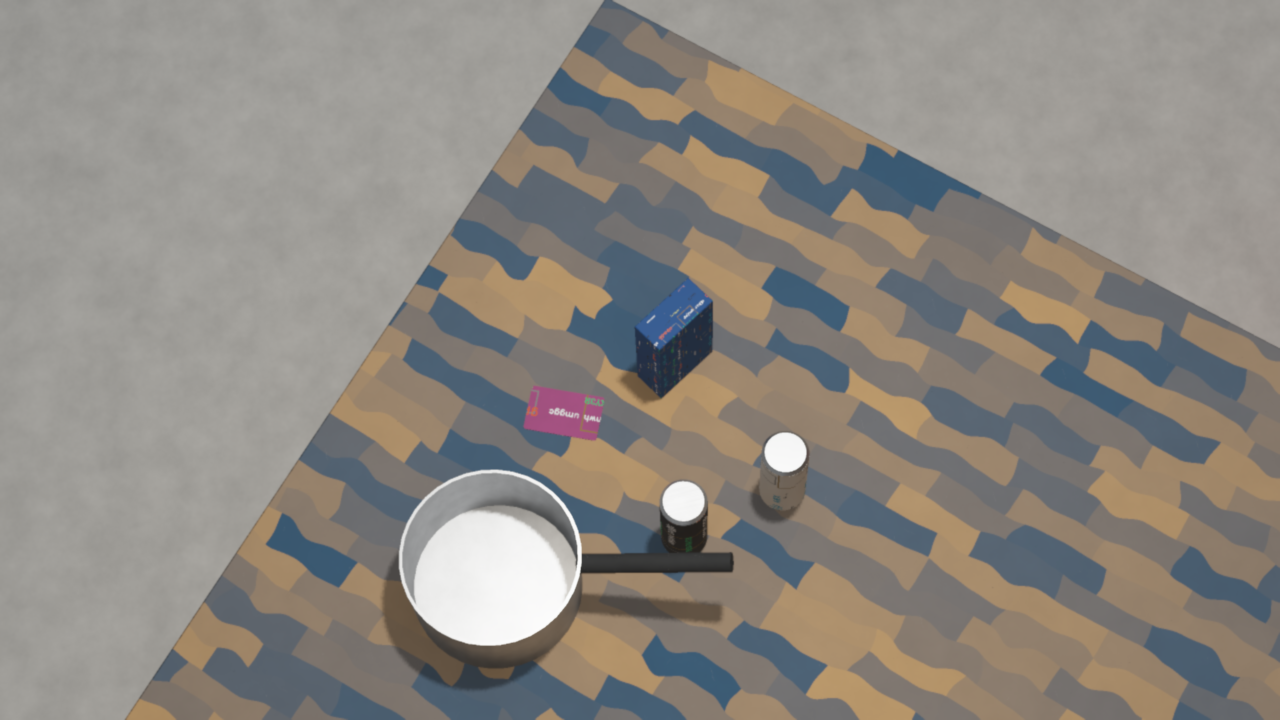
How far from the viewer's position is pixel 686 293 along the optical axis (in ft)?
10.24

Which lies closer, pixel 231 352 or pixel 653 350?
pixel 653 350

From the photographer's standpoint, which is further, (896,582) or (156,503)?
(156,503)

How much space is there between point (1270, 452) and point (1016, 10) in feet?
4.07

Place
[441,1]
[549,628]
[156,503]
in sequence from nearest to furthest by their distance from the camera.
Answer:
[549,628], [156,503], [441,1]

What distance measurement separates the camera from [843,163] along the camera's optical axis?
3.35 m

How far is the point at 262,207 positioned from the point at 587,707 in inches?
51.87

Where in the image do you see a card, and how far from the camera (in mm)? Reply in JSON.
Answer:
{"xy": [564, 413], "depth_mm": 3246}

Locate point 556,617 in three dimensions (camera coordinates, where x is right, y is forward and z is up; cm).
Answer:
(-9.1, 304.8, -28.0)

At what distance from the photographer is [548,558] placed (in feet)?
10.44

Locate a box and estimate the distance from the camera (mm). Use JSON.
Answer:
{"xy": [674, 338], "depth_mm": 3111}

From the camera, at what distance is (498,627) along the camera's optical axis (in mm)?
3154

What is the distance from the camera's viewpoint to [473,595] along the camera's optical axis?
3168mm

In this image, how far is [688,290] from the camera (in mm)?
3124

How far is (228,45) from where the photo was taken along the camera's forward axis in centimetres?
427.0

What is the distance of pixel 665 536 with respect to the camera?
3133 mm

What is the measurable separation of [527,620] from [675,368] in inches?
13.10

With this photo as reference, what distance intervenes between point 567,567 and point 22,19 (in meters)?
1.60

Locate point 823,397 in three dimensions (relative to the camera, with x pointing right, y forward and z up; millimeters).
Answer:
(213, 3247, -43)
